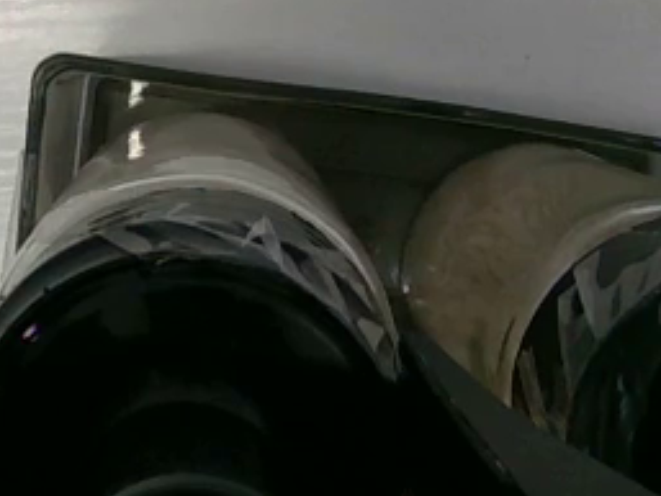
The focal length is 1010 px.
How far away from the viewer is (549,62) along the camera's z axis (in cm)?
25.5

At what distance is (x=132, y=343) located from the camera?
0.384 feet

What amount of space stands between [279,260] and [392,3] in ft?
0.445

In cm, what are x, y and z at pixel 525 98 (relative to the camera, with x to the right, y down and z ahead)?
(4.8, -3.7, 25.6)

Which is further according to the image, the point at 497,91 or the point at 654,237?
the point at 497,91

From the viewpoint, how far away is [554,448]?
0.337 feet

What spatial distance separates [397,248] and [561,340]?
96 mm

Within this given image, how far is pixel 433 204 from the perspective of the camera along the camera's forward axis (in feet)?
0.824

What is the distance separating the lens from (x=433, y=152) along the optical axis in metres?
0.255

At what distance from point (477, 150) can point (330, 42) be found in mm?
46

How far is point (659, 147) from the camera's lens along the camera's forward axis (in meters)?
0.259

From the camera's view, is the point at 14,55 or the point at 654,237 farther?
the point at 14,55

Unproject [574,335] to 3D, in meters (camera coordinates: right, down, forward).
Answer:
(0.038, 0.014, 0.165)

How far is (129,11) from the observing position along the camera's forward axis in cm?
23.7

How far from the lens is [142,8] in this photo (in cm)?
23.7

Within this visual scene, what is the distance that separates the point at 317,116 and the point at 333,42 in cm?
1.8

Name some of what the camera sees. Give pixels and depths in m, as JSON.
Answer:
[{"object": "black-cap jar", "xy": [181, 453], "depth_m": 0.103}]
